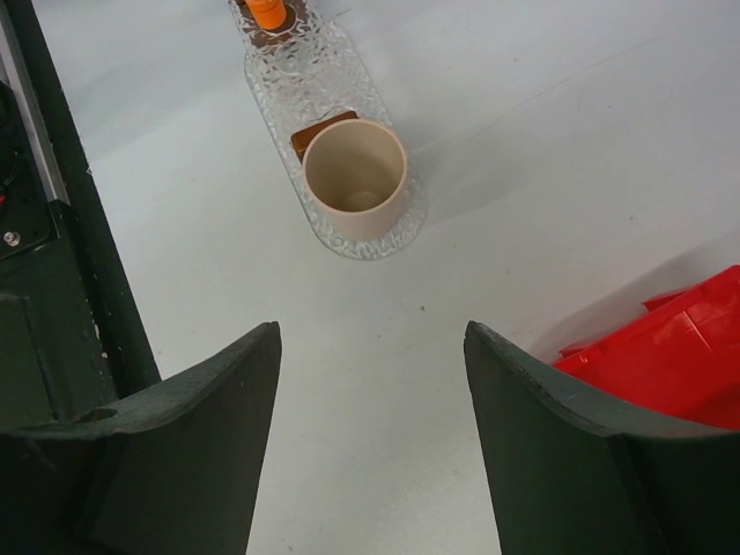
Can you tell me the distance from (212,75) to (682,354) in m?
0.538

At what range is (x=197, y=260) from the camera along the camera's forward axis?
0.440 metres

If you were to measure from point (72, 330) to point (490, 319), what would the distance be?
1.297ft

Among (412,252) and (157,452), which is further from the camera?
(412,252)

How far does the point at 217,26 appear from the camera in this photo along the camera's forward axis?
497 mm

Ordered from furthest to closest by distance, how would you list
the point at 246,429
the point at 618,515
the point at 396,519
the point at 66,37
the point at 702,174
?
the point at 66,37, the point at 702,174, the point at 396,519, the point at 246,429, the point at 618,515

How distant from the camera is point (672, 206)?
1.402ft

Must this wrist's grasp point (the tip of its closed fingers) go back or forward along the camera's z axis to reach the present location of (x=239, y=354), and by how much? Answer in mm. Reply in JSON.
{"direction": "back", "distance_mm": 38}

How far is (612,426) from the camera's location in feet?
0.218

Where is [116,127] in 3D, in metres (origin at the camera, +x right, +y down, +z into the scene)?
(-0.276, -0.163, 0.477)

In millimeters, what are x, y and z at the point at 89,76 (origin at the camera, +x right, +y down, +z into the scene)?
(-315, -224, 493)

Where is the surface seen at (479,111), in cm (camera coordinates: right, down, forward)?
(10.6, -17.2, 45.9)

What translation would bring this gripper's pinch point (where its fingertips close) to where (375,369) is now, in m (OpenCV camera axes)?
(0.001, 0.064, 0.260)

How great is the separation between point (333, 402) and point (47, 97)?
18.09 inches

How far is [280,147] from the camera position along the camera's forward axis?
18.03 inches

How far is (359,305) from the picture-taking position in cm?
42.3

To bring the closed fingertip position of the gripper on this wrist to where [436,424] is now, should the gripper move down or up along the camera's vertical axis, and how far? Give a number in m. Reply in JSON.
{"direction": "down", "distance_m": 0.110}

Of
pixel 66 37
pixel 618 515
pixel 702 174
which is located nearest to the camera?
pixel 618 515

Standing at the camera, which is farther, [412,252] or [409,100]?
[409,100]

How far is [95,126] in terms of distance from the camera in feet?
1.570

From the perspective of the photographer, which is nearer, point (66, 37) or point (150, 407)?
point (150, 407)

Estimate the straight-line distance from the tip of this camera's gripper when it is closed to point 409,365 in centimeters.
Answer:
26.8

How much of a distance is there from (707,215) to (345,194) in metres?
0.343

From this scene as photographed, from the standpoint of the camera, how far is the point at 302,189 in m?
0.447

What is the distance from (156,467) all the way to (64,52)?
60.8 cm

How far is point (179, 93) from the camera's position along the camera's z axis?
1.578 feet

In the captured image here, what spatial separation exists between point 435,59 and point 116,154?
0.350m
